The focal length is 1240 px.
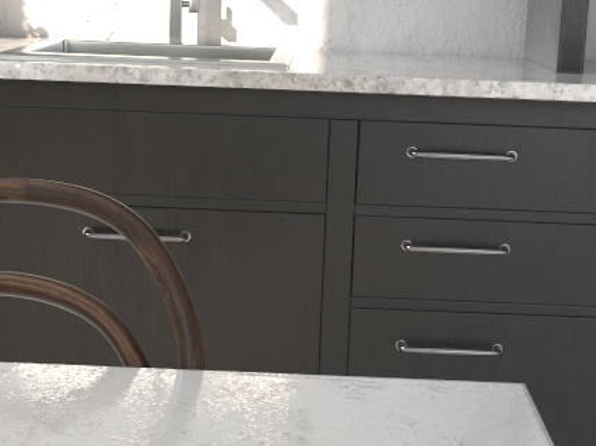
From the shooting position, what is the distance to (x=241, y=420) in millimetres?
965

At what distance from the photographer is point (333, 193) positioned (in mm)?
2195

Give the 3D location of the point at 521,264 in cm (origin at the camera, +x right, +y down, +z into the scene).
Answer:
(40, 8, 221)

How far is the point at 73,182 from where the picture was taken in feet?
7.22

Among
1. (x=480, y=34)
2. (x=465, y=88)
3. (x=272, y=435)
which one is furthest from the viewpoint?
(x=480, y=34)

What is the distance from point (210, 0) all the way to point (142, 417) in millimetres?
1884

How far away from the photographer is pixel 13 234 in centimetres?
222

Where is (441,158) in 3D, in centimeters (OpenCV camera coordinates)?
(25, -11, 215)

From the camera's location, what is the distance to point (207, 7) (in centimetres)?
274

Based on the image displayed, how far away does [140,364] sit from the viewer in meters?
1.10

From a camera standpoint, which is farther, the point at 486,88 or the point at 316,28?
the point at 316,28

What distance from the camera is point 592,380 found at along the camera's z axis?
2.25 metres

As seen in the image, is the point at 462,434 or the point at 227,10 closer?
the point at 462,434

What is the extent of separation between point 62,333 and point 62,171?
0.98 feet

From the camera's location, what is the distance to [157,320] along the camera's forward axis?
2.25 metres

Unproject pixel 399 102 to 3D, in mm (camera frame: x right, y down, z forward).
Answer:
(177, -209, 2161)

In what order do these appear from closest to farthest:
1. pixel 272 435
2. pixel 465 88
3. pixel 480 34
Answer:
pixel 272 435 < pixel 465 88 < pixel 480 34

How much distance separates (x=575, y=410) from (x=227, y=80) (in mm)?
873

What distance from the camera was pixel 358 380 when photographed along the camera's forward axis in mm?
1067

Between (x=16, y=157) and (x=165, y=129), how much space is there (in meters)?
0.27

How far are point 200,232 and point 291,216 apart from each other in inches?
6.5

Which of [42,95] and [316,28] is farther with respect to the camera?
[316,28]

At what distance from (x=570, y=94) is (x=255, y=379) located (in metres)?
1.22
